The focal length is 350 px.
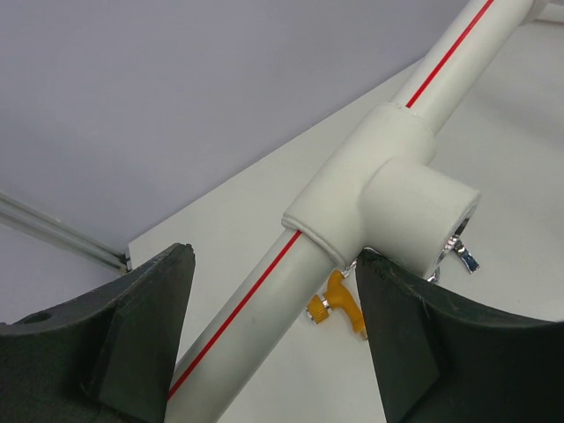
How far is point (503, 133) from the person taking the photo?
53.1cm

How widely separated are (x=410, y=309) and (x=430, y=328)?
12 millimetres

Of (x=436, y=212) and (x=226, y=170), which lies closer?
(x=436, y=212)

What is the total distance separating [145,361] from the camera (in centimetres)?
9.7

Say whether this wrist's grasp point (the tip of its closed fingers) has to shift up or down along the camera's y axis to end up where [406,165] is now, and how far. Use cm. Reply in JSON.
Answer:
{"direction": "up", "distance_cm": 3.5}

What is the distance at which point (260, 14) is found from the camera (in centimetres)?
48.8

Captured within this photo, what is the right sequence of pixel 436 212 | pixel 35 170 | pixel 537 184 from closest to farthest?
pixel 436 212 → pixel 537 184 → pixel 35 170

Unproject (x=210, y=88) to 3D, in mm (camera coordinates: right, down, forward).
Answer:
(-114, -196, 540)

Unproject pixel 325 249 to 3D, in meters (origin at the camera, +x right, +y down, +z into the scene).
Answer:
(0.015, 0.013, 0.121)

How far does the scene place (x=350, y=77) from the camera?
636 mm

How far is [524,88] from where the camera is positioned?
0.553m

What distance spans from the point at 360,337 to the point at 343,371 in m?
0.050

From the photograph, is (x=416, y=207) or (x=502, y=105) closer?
(x=416, y=207)

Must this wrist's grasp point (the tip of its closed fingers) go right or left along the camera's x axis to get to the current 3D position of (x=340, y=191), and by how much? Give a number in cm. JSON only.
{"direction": "right", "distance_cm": 2.4}

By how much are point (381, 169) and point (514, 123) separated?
1.756ft

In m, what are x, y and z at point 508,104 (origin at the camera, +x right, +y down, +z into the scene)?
(0.362, -0.175, 0.551)

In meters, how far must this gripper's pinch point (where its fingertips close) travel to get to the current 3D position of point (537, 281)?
0.426

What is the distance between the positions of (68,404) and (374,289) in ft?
0.309

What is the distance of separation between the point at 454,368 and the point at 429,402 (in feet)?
0.058

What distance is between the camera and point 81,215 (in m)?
0.617

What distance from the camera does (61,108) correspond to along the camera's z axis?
1.546 feet

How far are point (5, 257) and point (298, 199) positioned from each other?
0.565 metres

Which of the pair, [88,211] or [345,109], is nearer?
[88,211]

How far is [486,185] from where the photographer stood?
0.502 metres

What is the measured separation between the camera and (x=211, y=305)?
0.573 m

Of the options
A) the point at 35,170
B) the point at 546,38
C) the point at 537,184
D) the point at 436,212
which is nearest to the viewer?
the point at 436,212

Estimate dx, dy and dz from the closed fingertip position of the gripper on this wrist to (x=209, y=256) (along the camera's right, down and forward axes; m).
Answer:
(-0.129, 0.060, 0.473)
